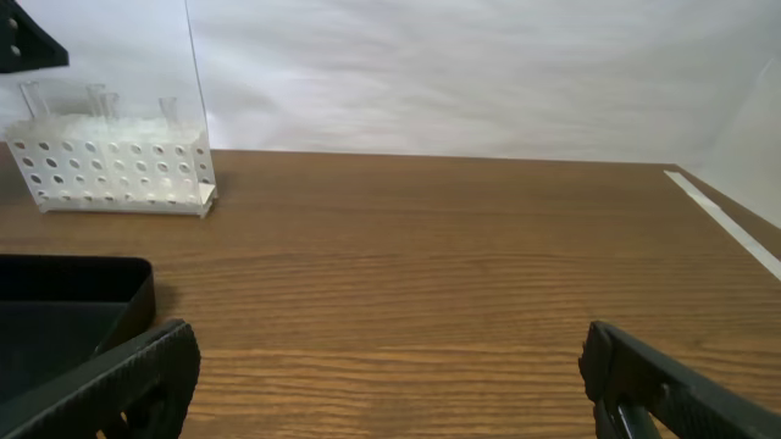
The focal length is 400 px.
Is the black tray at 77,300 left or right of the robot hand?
Left.
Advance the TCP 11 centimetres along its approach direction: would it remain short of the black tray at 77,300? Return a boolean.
True
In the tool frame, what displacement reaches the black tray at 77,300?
Left 26.3 centimetres; down 14.0 centimetres; forward 18.2 centimetres.
